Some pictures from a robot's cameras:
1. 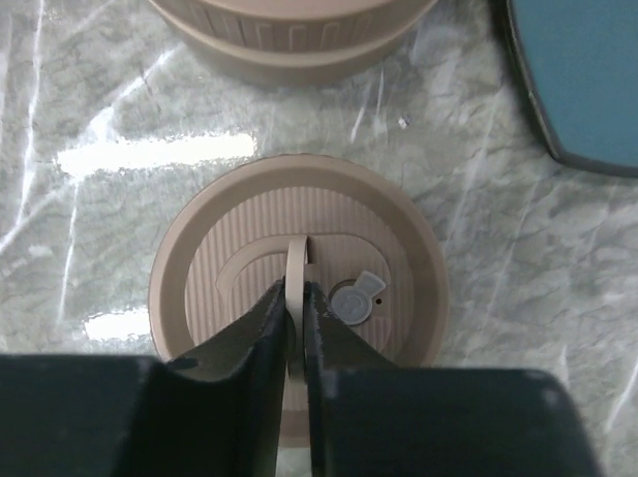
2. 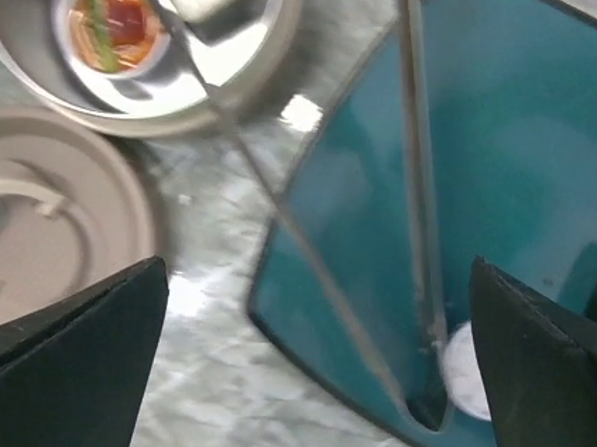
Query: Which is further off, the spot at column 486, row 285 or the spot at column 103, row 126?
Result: the spot at column 103, row 126
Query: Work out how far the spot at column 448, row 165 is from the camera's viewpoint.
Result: about 22.5 centimetres
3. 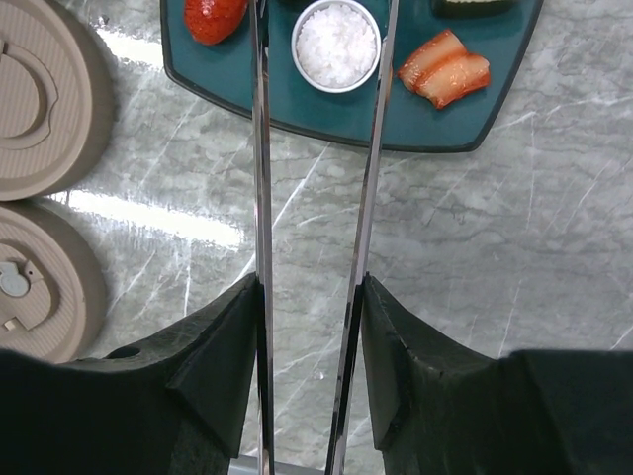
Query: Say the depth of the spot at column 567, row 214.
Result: about 23.5 centimetres
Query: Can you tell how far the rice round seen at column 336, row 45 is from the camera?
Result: about 18.1 centimetres
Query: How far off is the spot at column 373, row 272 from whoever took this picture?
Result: about 24.2 centimetres
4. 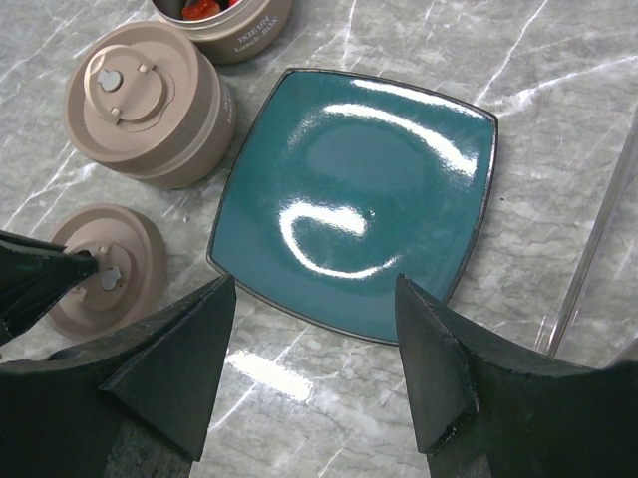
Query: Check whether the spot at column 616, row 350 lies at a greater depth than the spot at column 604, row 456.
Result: yep
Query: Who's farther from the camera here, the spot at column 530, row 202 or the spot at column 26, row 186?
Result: the spot at column 26, row 186
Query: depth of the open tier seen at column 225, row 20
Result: about 29.9 centimetres
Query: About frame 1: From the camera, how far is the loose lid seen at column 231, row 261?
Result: about 15.5 centimetres
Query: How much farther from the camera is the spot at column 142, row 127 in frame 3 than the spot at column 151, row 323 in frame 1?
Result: 7.4 centimetres
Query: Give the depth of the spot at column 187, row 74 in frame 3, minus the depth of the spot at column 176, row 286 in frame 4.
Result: -12.8 centimetres
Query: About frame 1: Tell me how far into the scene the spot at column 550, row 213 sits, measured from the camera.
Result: about 17.8 centimetres
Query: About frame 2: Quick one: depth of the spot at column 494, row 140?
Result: about 22.3 centimetres
